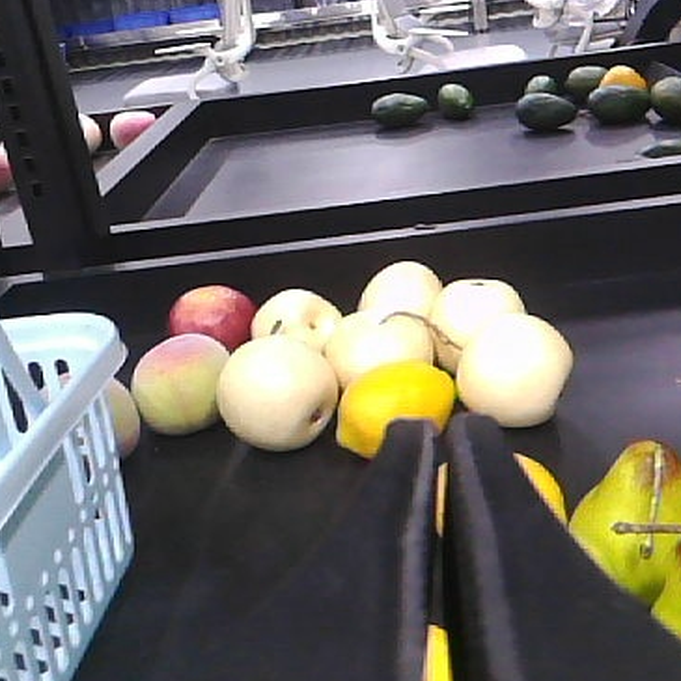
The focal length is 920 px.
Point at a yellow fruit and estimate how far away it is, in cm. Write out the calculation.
Location: (411, 387)
Endpoints: (338, 426), (452, 381)
Size in the image = sqrt((452 - 338)^2 + (426 - 381)^2) = 123 px
Physical size: about 8.7 cm
Distance = focal length * physical size / size in the image = 920 * 8.7 / 123 = 65.1 cm
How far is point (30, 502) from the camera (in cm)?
43.5
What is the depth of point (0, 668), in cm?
40.8
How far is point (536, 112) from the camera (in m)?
1.428
